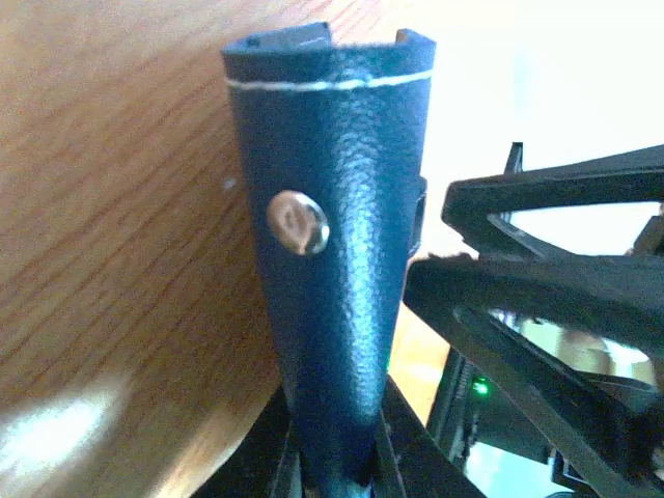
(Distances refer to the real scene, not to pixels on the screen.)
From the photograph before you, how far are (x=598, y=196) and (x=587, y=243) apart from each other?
512 mm

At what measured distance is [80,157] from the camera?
5.9 cm

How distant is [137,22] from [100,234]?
3.4 cm

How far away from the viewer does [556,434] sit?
0.094 metres

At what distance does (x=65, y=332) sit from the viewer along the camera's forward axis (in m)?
0.060

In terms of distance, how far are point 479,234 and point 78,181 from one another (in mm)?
112

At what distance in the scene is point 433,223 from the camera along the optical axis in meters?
0.215

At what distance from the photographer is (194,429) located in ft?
0.279

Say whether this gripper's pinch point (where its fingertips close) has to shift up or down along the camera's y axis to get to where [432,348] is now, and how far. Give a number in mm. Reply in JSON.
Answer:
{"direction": "down", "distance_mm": 25}

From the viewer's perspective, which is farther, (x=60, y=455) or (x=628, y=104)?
(x=628, y=104)

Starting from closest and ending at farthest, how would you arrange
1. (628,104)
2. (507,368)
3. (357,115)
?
(357,115)
(507,368)
(628,104)

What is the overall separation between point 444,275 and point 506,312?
1.6 cm

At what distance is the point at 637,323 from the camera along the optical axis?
0.070 metres

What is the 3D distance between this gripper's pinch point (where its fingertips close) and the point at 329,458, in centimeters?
2.8

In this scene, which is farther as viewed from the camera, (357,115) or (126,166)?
(126,166)

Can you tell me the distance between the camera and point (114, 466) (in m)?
0.070

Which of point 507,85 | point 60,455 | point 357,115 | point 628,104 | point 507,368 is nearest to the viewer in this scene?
point 357,115

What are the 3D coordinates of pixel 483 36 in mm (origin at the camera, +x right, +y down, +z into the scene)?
(102, -140, 264)

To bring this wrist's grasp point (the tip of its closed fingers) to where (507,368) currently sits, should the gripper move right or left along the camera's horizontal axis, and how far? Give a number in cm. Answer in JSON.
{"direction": "right", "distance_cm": 4.2}

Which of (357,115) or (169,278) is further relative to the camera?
(169,278)

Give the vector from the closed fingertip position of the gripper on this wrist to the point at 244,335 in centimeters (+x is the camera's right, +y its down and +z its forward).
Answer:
(-2.1, -1.5, 0.1)

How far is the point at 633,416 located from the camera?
9.4 centimetres

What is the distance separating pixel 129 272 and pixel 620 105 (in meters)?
0.507

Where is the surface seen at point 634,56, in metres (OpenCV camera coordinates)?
(0.288, -0.182, 0.378)

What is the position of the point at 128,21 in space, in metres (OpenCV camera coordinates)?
(-0.031, -0.036, 0.062)

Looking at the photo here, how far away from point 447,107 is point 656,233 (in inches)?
4.92

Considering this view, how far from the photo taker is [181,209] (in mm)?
75
